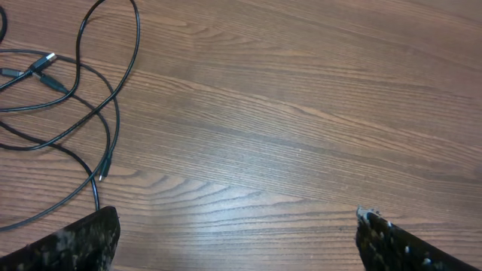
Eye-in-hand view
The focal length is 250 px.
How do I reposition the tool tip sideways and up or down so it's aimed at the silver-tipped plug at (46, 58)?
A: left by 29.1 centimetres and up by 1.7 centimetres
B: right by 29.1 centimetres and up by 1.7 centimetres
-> A: left by 29.1 centimetres and up by 1.7 centimetres
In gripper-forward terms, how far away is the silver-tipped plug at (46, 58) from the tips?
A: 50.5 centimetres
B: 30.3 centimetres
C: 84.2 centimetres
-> B: 30.3 centimetres
